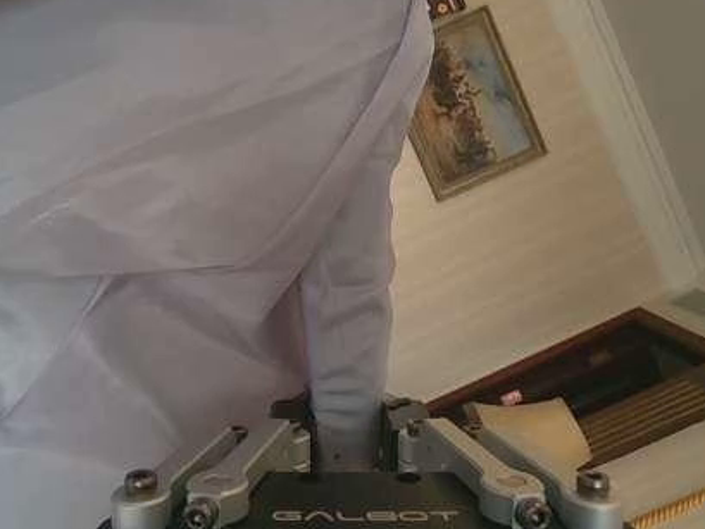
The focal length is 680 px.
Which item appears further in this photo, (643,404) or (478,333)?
(478,333)

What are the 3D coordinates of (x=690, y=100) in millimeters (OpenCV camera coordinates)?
(1501, -731, 3085)

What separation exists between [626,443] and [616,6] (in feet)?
6.766

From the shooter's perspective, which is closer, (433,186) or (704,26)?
(704,26)

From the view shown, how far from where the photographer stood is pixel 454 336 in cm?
369.2

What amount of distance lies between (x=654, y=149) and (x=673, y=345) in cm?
102.8

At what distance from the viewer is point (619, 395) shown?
3595 millimetres

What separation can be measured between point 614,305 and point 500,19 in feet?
5.312

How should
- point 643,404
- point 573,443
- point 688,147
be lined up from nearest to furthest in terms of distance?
point 573,443
point 643,404
point 688,147

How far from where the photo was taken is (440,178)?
11.642ft

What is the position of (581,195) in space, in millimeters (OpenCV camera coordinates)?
(1192, -361, 3604)

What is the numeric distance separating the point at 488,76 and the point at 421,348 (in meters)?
1.468

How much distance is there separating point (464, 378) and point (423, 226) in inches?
34.01

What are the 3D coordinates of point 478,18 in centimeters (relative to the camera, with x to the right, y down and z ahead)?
(62.9, -124.4, 342.9)

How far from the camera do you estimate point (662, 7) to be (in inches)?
115.46

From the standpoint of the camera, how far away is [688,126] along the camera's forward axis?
320.2cm

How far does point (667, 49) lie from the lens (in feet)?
10.021

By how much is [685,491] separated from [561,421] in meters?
0.421

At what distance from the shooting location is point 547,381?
361.4 centimetres

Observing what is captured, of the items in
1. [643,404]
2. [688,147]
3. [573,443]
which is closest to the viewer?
[573,443]

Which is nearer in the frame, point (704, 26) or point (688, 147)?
point (704, 26)

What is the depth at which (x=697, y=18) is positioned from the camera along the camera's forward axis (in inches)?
108.19

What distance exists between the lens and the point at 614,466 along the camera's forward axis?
2389mm
